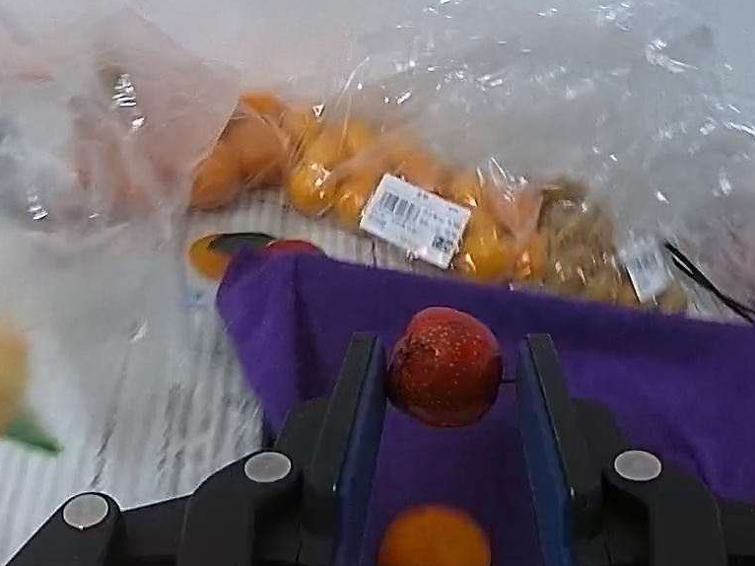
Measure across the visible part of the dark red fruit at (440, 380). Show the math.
Real size ≈ 2.3 cm
Edge pixels: (417, 420), (476, 319)
Size in the image = √((476 − 417)² + (420 − 319)²) = 117 px
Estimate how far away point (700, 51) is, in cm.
43.1
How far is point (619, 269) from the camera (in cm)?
37.4
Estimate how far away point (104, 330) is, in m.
0.240
